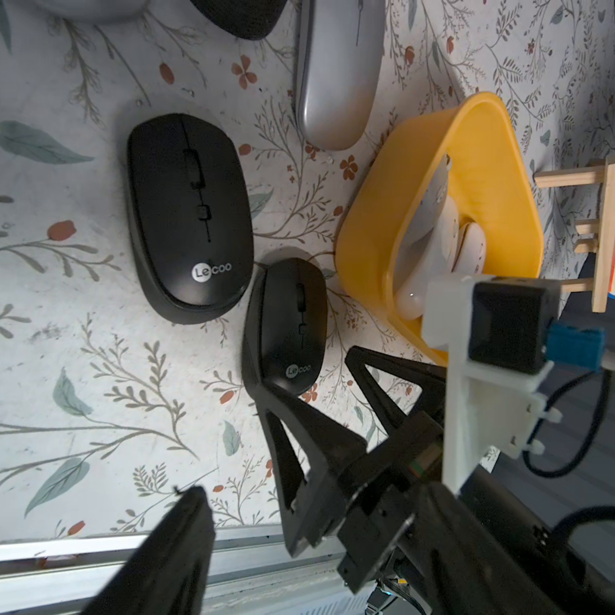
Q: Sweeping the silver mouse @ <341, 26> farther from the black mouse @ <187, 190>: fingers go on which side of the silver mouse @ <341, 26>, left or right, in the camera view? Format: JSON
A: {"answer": "left"}
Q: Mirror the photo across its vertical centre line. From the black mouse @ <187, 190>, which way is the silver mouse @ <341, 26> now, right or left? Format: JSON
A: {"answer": "left"}
